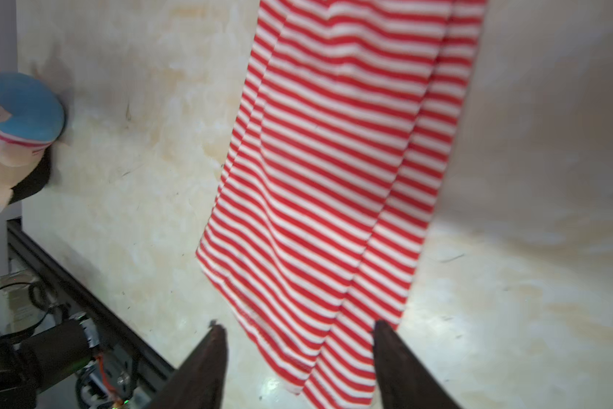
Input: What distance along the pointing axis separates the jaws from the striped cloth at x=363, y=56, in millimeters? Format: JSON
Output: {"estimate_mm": 119}
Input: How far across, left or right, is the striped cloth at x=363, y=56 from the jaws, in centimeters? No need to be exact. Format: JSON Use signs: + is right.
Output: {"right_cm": 4}
